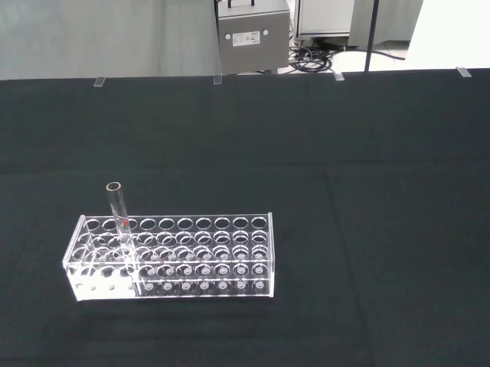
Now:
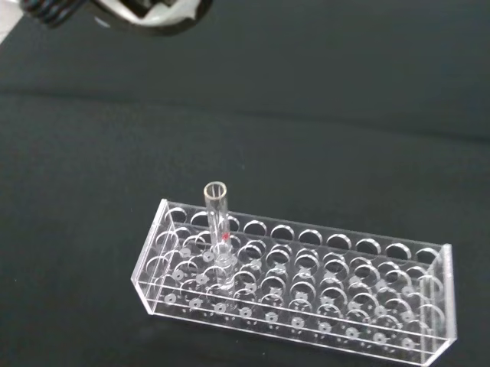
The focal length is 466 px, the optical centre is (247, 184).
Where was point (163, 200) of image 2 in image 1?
[82, 215]
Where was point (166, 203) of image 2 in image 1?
[84, 217]
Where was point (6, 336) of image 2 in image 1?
out of view
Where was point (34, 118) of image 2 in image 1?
out of view
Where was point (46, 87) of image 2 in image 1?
out of view
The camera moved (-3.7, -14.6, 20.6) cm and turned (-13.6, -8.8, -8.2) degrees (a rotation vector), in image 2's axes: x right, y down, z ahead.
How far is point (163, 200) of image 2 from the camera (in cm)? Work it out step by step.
Match in image 1: (82, 215)
Lens distortion: small
With the camera's turn undone = (82, 215) rotated by (13.6, 8.8, 8.2) degrees = (162, 86)
Shift in y = 86 - 200 = -114 px
Pixels from centre = 86 - 184 = -98 px
Depth = (focal length * move down - pixels from centre * move ahead) / shift = (466 * (-14.6) - (-98) * 20.6) / (-114) = (-6803.6 - (-2018.8)) / (-114) = -4784.8 / (-114) = 42.0 cm
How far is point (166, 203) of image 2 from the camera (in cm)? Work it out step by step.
Match in image 1: (84, 217)
Lens distortion: small
With the camera's turn undone = (84, 217) rotated by (13.6, 8.8, 8.2) degrees = (164, 89)
Shift in y = 89 - 203 = -114 px
Pixels from centre = 89 - 184 = -95 px
Depth = (focal length * move down - pixels from centre * move ahead) / shift = (466 * (-14.6) - (-95) * 20.6) / (-114) = (-6803.6 - (-1957)) / (-114) = -4846.6 / (-114) = 42.5 cm
